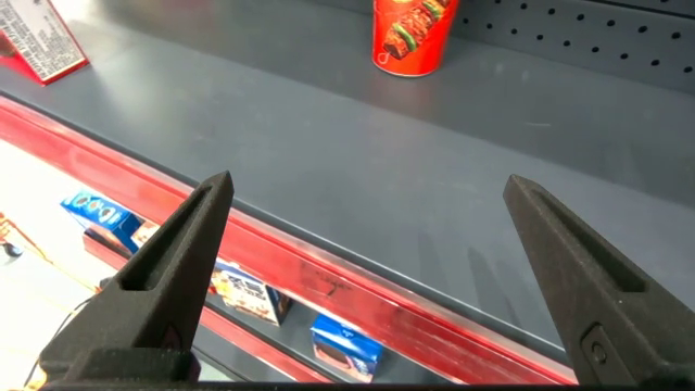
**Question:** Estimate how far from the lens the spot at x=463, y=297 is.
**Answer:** 15 centimetres.

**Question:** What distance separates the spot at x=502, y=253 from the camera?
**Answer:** 16 centimetres.

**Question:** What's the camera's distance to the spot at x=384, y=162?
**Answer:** 21 centimetres.

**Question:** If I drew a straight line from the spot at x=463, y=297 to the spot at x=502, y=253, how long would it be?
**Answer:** 3 centimetres.

